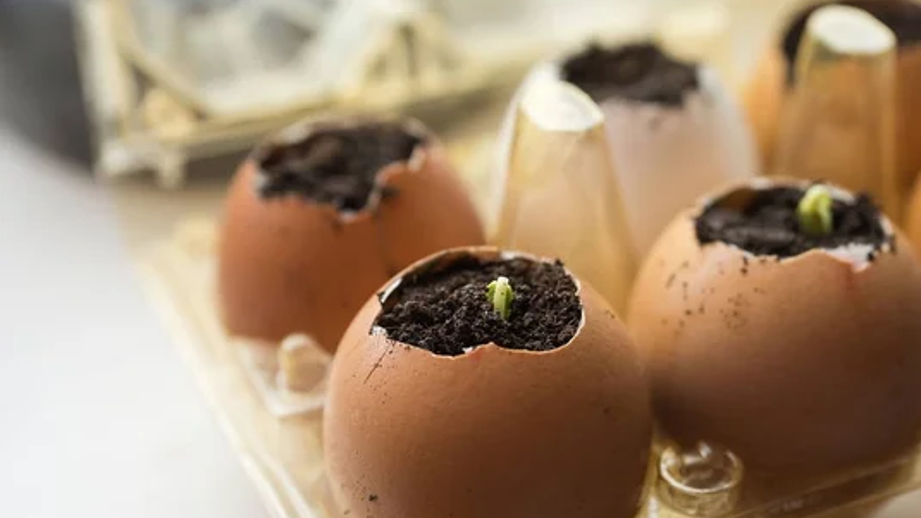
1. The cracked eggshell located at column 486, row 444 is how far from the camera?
Roughly 24.3cm.
